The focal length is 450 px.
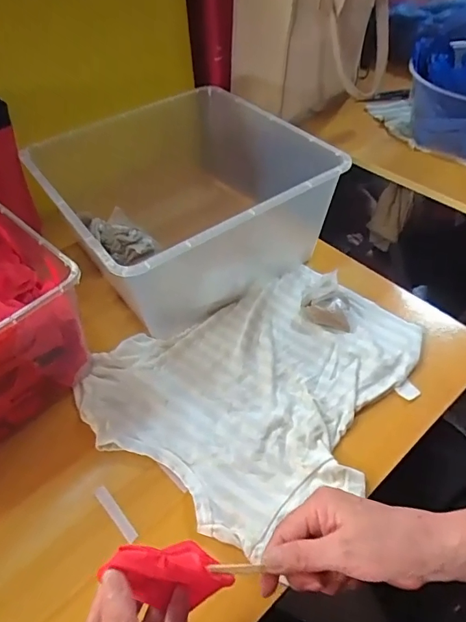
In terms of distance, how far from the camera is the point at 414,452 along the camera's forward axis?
0.433m

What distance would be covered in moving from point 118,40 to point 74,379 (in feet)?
1.931

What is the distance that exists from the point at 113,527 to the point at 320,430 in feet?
0.677

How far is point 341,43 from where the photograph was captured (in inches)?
27.27

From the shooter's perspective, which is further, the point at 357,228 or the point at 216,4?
the point at 357,228

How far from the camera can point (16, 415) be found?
44.2 centimetres

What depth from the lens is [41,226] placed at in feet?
1.922

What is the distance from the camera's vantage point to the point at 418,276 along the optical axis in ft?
3.542

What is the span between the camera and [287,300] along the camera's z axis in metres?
0.567

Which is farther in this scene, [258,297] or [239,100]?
[239,100]

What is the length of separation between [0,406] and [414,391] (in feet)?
1.350

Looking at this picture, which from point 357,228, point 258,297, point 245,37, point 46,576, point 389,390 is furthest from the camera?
point 357,228

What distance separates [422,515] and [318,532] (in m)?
0.075

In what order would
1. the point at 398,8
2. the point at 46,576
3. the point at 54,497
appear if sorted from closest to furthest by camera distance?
the point at 46,576, the point at 54,497, the point at 398,8

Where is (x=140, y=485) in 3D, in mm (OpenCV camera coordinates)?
(-87, 163, 421)

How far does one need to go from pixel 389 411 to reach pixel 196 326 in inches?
9.07

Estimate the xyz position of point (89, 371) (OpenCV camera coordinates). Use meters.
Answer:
(-0.159, 0.066, 0.498)

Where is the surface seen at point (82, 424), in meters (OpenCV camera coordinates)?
(-0.155, 0.117, 0.464)

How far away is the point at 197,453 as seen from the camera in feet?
1.404

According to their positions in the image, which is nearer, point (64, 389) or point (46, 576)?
point (46, 576)

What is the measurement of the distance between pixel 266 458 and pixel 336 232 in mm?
925

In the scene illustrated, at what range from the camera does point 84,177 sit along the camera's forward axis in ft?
2.070

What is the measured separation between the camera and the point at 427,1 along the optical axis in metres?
0.887
